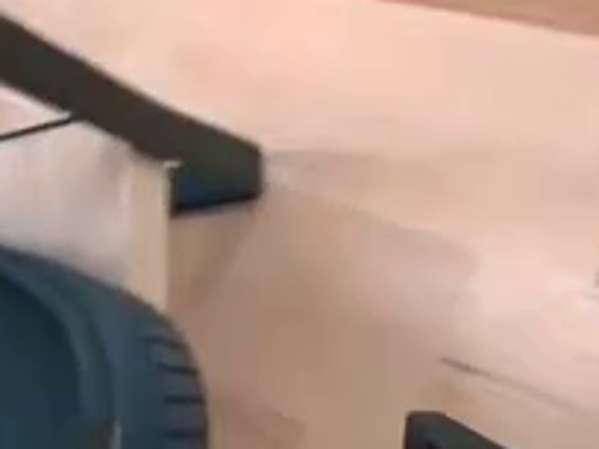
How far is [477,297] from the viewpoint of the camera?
189 millimetres

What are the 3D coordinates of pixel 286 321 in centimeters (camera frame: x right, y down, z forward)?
(-0.3, 2.1, 20.8)

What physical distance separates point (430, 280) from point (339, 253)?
0.021 meters

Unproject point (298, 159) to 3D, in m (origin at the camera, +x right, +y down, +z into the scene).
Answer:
(-0.001, -0.014, 0.214)

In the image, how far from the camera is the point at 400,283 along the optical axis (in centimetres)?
19.7

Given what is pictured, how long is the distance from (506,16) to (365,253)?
0.054 m

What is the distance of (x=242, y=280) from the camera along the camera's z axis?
215 mm

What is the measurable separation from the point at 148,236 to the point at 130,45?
0.081 metres

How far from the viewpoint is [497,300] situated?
0.187 metres

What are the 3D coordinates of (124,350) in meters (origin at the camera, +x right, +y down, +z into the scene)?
(-0.028, 0.020, 0.149)

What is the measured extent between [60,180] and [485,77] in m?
0.087

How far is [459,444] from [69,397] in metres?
0.083

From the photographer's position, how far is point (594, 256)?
18.1cm

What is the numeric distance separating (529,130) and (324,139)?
0.044 m

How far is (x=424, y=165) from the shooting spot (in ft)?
0.656

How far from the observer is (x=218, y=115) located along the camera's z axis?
0.745ft

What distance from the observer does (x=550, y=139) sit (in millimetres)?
189

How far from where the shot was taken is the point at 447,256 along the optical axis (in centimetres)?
19.4
